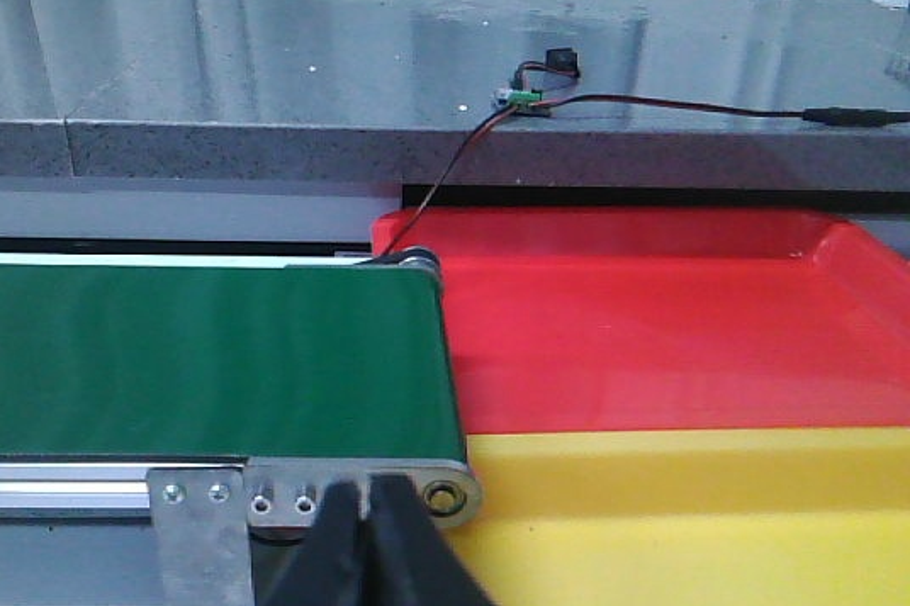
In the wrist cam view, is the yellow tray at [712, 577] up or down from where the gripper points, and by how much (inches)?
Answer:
Jog 5.6 inches down.
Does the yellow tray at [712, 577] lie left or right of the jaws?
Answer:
It's right for the yellow tray at [712, 577].
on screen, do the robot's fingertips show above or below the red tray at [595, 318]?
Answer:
The robot's fingertips appear below the red tray at [595, 318] in the photo.
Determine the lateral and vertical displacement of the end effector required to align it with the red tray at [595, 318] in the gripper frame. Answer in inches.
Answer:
You'd move 5.5 inches right and 4.4 inches down.
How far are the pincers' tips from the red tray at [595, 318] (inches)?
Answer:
About 16.8 inches straight-line.
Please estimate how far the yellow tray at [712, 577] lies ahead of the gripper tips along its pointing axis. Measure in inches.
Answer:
7.0 inches along the approach axis.
